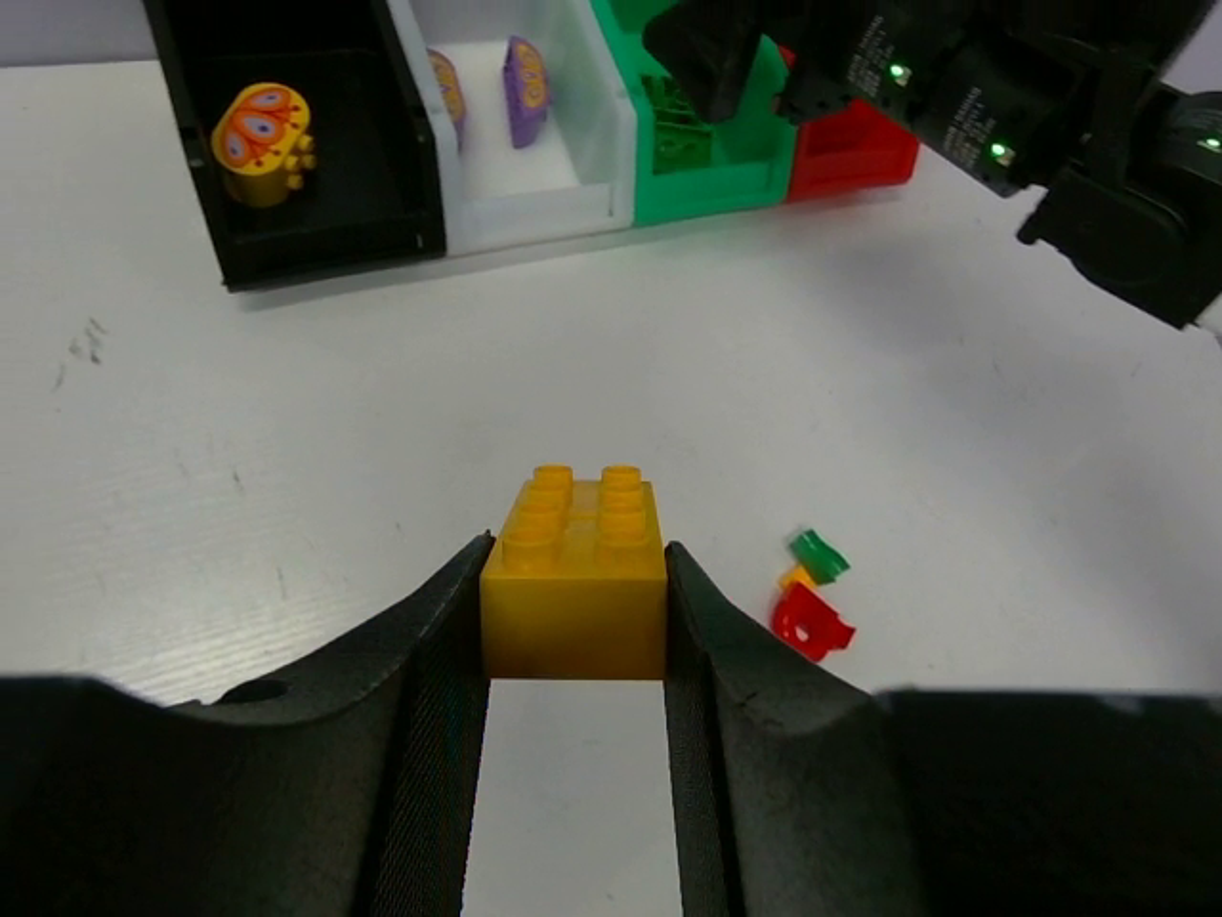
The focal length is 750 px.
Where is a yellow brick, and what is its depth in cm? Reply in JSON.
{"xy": [575, 526], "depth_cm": 14.8}
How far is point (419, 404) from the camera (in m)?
0.43
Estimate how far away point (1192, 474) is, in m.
0.61
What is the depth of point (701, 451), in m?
0.48
